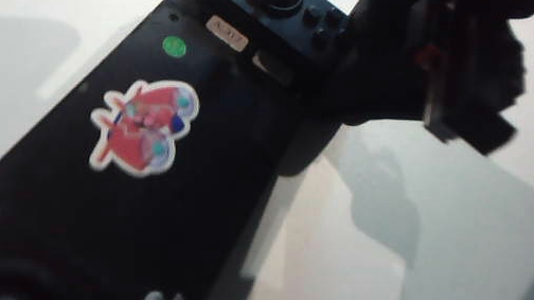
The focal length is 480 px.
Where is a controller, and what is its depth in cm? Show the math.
Pixel: (128, 194)
Edge pixels: (52, 109), (215, 276)
Apparent span = √((215 - 52)² + (276 - 109)²) = 233 px
Physical span ≈ 8.0 cm
Depth = focal length · physical span / apparent span = 480 · 8.0 / 233 = 16.5 cm
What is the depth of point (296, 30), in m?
0.214
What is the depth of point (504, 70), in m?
0.152
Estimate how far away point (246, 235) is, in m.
0.206
